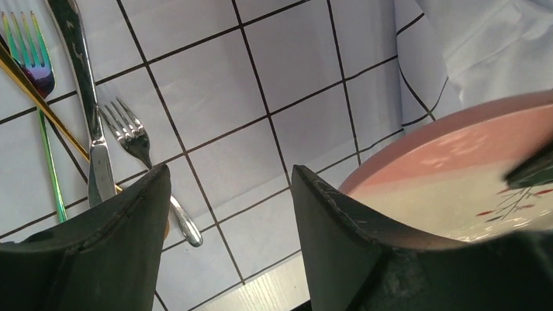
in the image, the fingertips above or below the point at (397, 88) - Below
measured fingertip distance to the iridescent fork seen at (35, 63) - 6.8 inches
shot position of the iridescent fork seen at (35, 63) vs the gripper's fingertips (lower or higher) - Higher
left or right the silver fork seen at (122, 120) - Left
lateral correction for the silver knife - Left
